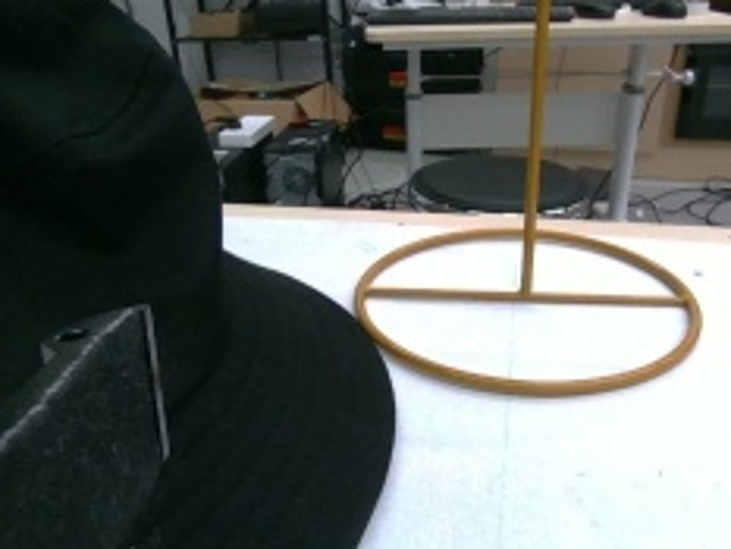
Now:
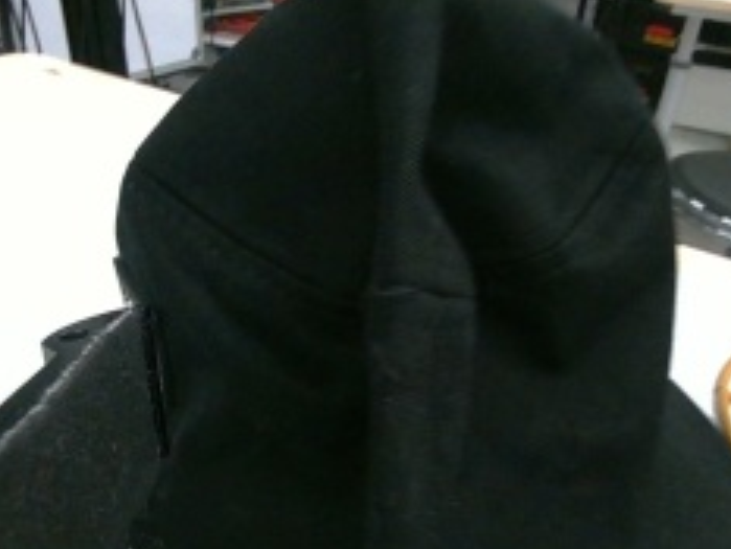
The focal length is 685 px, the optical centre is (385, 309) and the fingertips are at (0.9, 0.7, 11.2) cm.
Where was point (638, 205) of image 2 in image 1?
[157, 112]
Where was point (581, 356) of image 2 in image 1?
[133, 236]
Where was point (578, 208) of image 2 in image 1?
[101, 121]
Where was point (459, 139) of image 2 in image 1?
out of view
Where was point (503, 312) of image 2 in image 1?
[41, 206]
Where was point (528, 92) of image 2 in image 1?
[20, 31]
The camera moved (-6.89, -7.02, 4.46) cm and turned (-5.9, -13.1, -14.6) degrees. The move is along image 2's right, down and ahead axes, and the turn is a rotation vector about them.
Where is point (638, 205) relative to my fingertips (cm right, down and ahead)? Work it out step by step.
In image 1: (157, 112)
Lens distortion: small
With the camera's turn undone = (157, 112) rotated by (5.9, 13.1, 14.6) degrees = (379, 11)
Disparity in x = 379 − 638 = -259 px
Pixels from centre = 379 − 385 = -6 px
Depth = (focal length × move right − pixels from centre × move ahead) / disparity = (685 × (-6.89) − (-6) × 4.46) / (-259) = (-4719.65 − (-26.76)) / (-259) = -4692.89 / (-259) = 18.1 cm
Right of the camera = (x − centre x) × depth / focal length = (638 − 385) × 18.1 / 685 = 6.7 cm
Down from the camera = (y − centre y) × depth / focal length = (205 − 309) × 18.1 / 685 = -2.7 cm
Offset = (right, down, depth) − fingertips = (6.7, -2.7, 18.1) − (0.9, 0.7, 11.2) = (5.8, -3.4, 6.9) cm
Between the fingers? no
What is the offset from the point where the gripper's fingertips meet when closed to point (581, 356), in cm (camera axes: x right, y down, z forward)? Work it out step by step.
In image 1: (133, 236)
Lens distortion: small
With the camera's turn undone = (133, 236) rotated by (5.9, 13.1, 14.6) degrees = (329, 129)
Disparity in x = 329 − 581 = -252 px
Pixels from centre = 329 − 385 = -56 px
Depth = (focal length × move right − pixels from centre × move ahead) / disparity = (685 × (-6.89) − (-56) × 4.46) / (-252) = (-4719.65 − (-249.76)) / (-252) = -4469.89 / (-252) = 17.7 cm
Right of the camera = (x − centre x) × depth / focal length = (581 − 385) × 17.7 / 685 = 5.1 cm
Down from the camera = (y − centre y) × depth / focal length = (356 − 309) × 17.7 / 685 = 1.2 cm
Offset = (right, down, depth) − fingertips = (5.1, 1.2, 17.7) − (0.9, 0.7, 11.2) = (4.2, 0.5, 6.5) cm
Between the fingers? no
